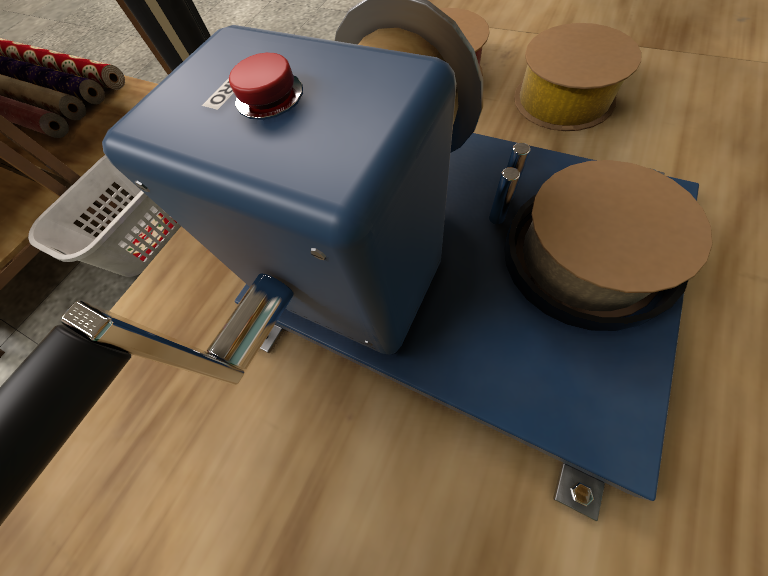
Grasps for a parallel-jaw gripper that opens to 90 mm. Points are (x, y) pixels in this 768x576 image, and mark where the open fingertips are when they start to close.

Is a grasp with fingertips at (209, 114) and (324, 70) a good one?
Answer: Yes

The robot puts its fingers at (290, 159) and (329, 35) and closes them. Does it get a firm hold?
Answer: No

